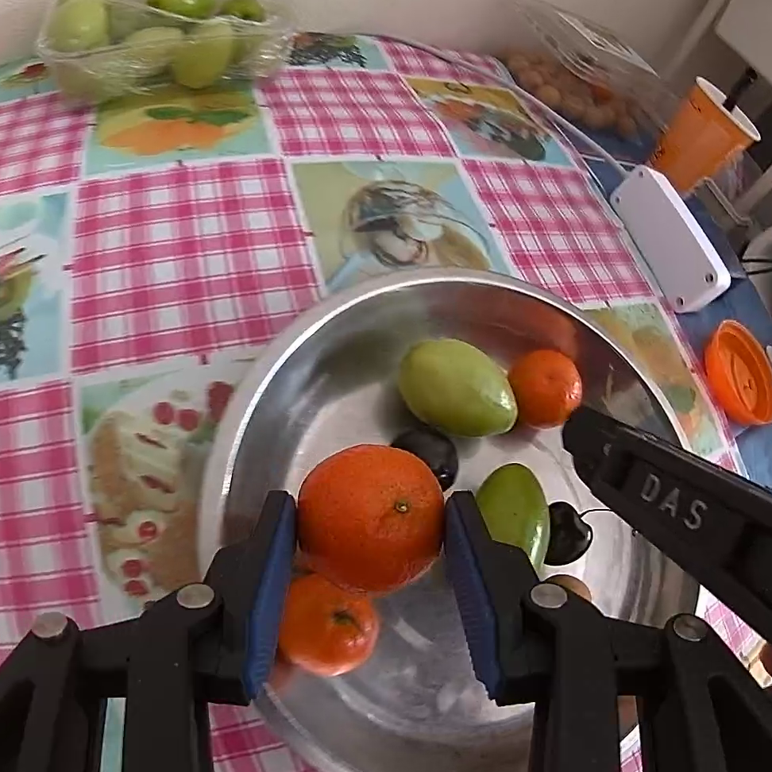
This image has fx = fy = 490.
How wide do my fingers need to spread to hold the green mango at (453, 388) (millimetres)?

Around 37 mm

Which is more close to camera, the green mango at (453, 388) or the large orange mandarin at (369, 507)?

The large orange mandarin

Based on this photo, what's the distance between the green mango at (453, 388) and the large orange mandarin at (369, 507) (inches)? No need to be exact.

Around 4 in

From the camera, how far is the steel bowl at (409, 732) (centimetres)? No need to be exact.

Around 16 cm

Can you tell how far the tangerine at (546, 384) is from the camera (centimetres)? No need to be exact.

Around 21 cm

